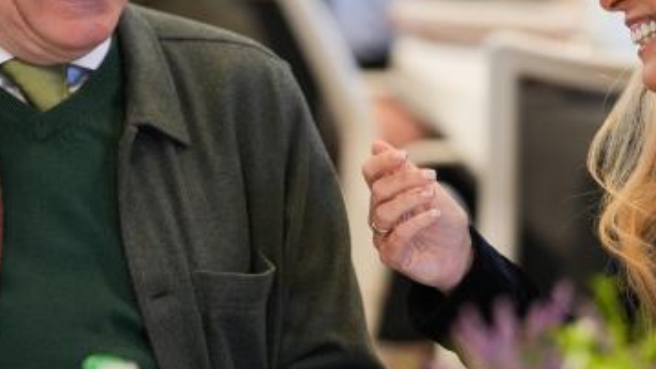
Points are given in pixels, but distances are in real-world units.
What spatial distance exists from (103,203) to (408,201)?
459mm

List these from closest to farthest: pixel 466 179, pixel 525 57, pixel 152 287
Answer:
pixel 152 287 < pixel 525 57 < pixel 466 179

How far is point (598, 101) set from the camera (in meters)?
8.17

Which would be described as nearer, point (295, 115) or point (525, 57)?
point (295, 115)

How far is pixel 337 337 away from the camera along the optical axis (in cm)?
531

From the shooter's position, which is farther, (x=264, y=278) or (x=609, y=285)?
(x=264, y=278)

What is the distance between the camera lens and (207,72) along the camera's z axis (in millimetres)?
5485

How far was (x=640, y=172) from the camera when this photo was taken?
5.38 metres

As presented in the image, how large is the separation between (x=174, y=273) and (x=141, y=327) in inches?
2.7

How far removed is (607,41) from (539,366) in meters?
6.09

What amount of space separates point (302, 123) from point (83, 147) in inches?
11.9

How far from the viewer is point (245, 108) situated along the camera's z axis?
545cm

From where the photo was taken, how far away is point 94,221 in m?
5.24

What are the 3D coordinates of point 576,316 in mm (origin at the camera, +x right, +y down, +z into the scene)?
(276, 147, 5410)

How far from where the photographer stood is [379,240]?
506 cm

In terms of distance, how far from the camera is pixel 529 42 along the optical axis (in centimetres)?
841

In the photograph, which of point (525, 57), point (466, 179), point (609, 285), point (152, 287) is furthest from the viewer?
point (466, 179)

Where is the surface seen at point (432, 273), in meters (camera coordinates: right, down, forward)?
(0.11, 0.09, 5.08)

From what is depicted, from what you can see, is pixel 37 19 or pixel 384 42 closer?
pixel 37 19

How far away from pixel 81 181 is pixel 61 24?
0.17m

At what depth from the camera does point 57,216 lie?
5.22m

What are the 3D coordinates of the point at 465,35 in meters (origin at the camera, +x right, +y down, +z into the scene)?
(0.29, -0.32, 10.38)

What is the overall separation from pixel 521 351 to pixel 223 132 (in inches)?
77.4
